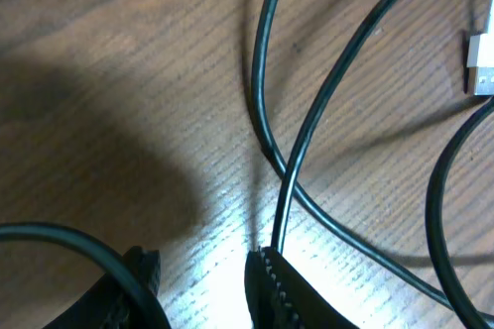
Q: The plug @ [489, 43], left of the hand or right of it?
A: right
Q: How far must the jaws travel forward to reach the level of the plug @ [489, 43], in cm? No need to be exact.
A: approximately 8 cm
